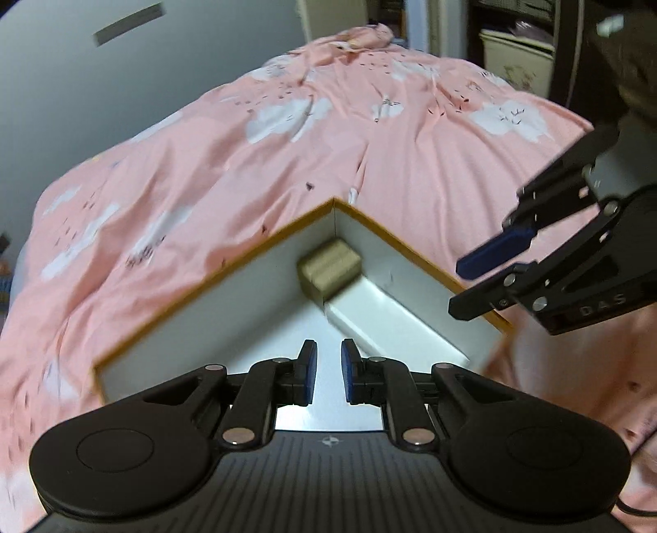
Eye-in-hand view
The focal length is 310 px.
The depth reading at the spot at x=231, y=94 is 30.7 inches.
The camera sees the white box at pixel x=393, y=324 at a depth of 12.5 inches.
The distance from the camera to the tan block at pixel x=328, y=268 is 12.9 inches.
